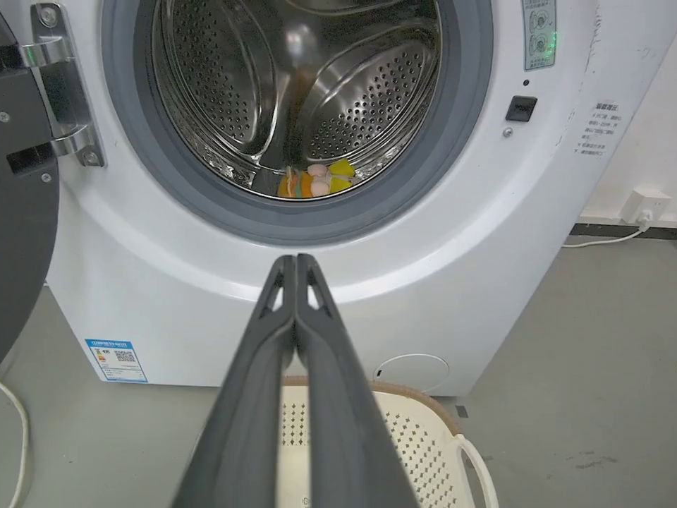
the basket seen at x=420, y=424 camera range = 0.464 m
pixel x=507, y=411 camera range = 0.624 m
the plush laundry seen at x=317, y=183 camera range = 0.565 m
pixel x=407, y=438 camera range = 0.486 m
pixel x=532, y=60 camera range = 0.302 m
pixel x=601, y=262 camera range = 0.995 m
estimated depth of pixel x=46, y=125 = 0.258 m
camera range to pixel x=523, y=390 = 0.659 m
